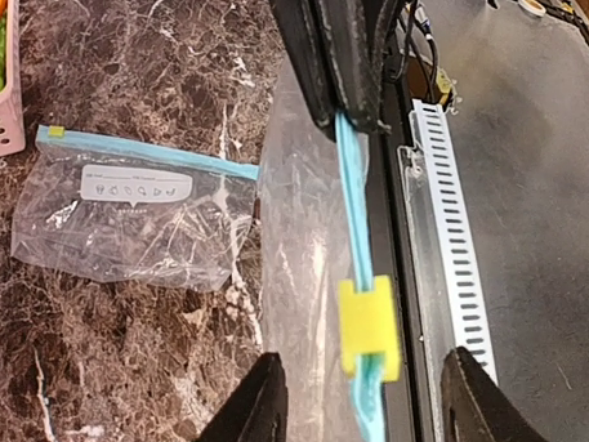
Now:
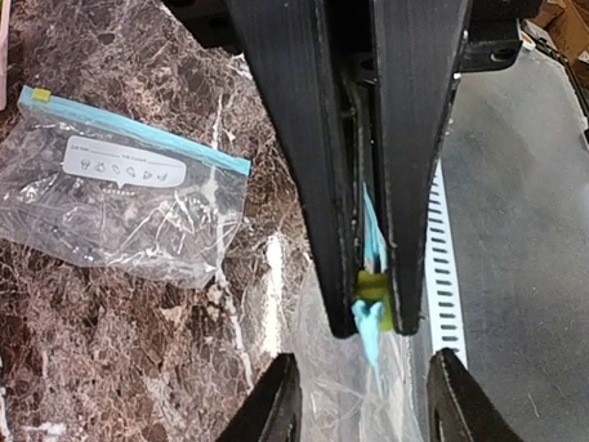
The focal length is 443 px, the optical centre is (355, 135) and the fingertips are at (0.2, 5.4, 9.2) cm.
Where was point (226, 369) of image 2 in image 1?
[248, 364]
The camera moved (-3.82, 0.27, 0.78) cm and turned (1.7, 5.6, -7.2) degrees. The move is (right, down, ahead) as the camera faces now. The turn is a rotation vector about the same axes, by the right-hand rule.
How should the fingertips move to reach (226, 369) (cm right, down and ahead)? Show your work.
Match in image 1: (248, 364)
Lens distortion: noticeable, but triangulation still works here
Without the rotation = (248, 364) rotated by (-1.7, -5.6, 7.2) degrees = (168, 370)
Shift in x = 168 - 226 = -58 px
Pixels from centre = 168 - 355 = -187 px
Depth = (focal length * move right - pixels from centre * move ahead) / shift = (443 * (-3.82) - (-187) * 0.78) / (-58) = (-1692.26 - (-145.86)) / (-58) = -1546.4 / (-58) = 26.7 cm
Right of the camera: about -8.8 cm
Down from the camera: about 16.1 cm
From the fingertips = (right, down, depth) - fingertips = (-8.8, 16.1, 26.7) - (0.2, 5.4, 9.2) = (-9.0, 10.7, 17.5) cm
Is that point where the fingertips would close? no
